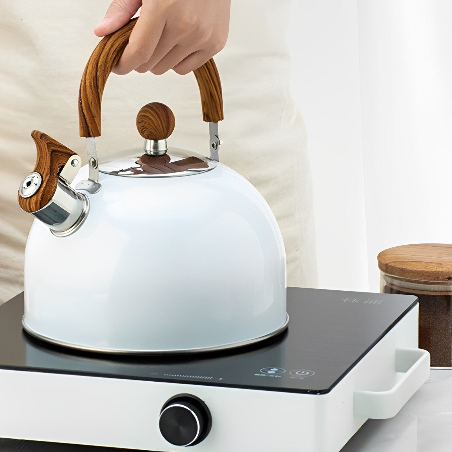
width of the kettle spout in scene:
5.1 cm
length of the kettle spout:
8.0 cm
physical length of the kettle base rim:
19.7 cm
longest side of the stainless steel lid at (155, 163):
9.6 cm
